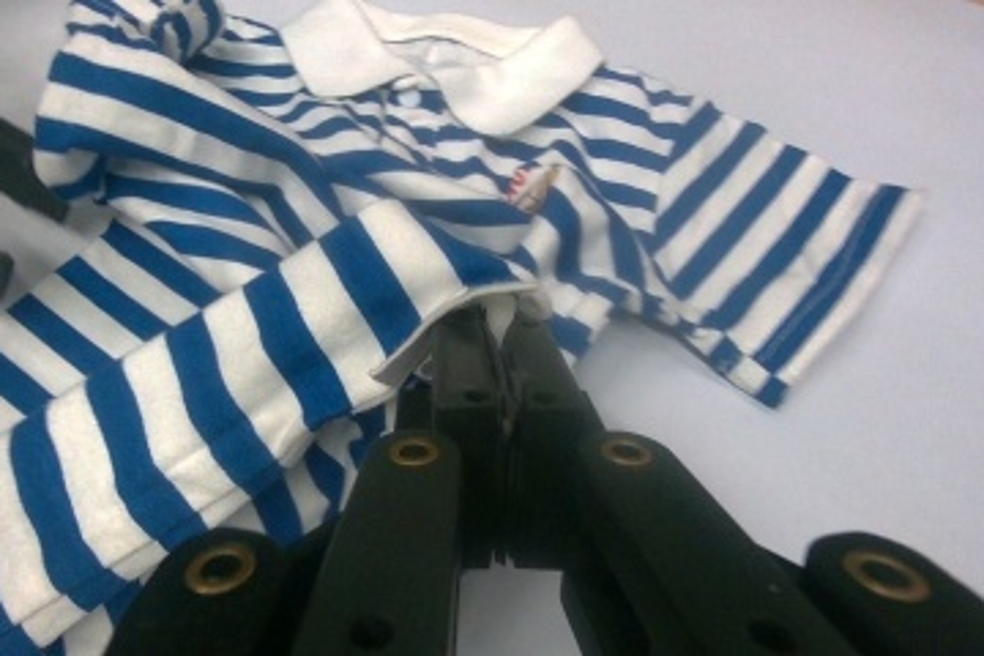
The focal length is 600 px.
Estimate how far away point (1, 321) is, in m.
0.188
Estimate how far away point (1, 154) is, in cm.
19.1
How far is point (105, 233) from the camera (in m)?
0.204
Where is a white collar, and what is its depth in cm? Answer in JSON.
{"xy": [501, 91], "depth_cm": 24.3}
